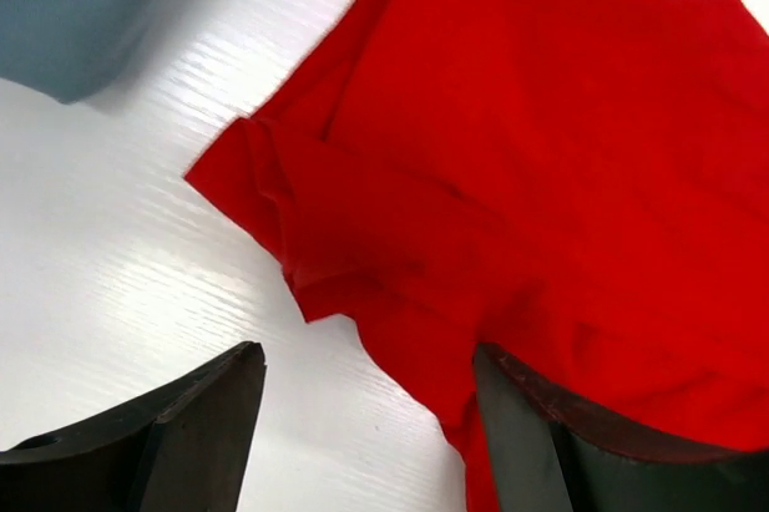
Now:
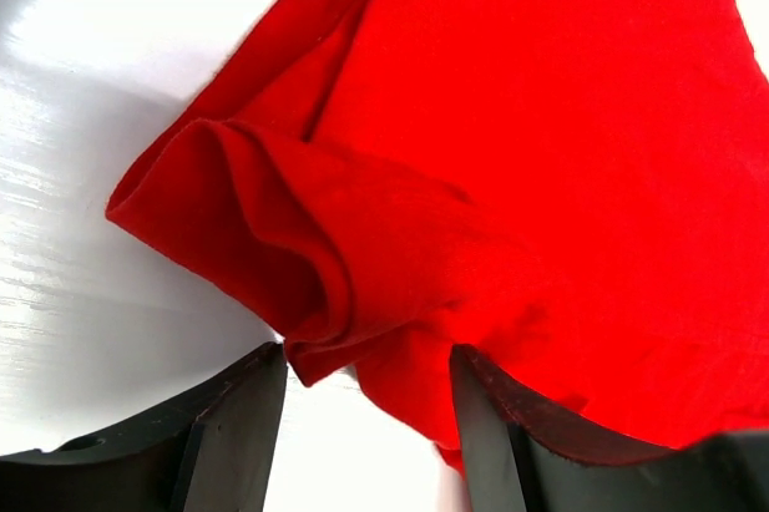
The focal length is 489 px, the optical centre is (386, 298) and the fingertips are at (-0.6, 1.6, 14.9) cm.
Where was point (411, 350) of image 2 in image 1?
[404, 322]
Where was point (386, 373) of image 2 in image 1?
[382, 338]
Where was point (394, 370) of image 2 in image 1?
[388, 337]
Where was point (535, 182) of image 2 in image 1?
[531, 188]
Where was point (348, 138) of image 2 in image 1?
[354, 136]
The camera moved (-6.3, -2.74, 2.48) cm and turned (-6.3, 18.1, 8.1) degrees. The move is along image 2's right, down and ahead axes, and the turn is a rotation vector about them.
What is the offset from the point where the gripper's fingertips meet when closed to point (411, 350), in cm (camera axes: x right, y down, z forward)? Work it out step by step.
Match in image 1: (404, 322)
Lens distortion: small
Without the rotation = (404, 322) rotated by (6.3, -18.1, -8.1) degrees = (246, 276)
Shift in x = 246 - 411 = -165 px
Pixels from centre = 246 - 386 = -140 px
Depth = (focal length · move right - pixels from centre · move ahead) / shift = (489 · (-6.3) - (-140) · 2.48) / (-165) = (-3080.7 - (-347.2)) / (-165) = -2733.5 / (-165) = 16.6 cm
Right of the camera = (x - centre x) · depth / focal length = (411 - 386) · 16.6 / 489 = 0.8 cm
Down from the camera = (y - centre y) · depth / focal length = (350 - 298) · 16.6 / 489 = 1.8 cm
From the fingertips = (right, down, depth) - fingertips = (0.8, 1.8, 16.6) - (-0.6, 1.6, 14.9) = (1.4, 0.2, 1.7) cm
Would the fingertips close on that exact spot? maybe
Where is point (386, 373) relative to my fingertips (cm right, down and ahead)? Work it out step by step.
Match in image 1: (382, 338)
Lens distortion: small
Without the rotation = (382, 338) rotated by (6.3, -18.1, -8.1) degrees = (225, 296)
Shift in x = 225 - 386 = -161 px
Pixels from centre = 225 - 386 = -161 px
Depth = (focal length · move right - pixels from centre · move ahead) / shift = (489 · (-6.3) - (-161) · 2.48) / (-161) = (-3080.7 - (-399.28)) / (-161) = -2681.42 / (-161) = 16.7 cm
Right of the camera = (x - centre x) · depth / focal length = (386 - 386) · 16.7 / 489 = 0.0 cm
Down from the camera = (y - centre y) · depth / focal length = (373 - 298) · 16.7 / 489 = 2.6 cm
From the fingertips = (right, down, depth) - fingertips = (0.0, 2.6, 16.7) - (-0.6, 1.6, 14.9) = (0.6, 1.0, 1.8) cm
Would the fingertips close on that exact spot? no
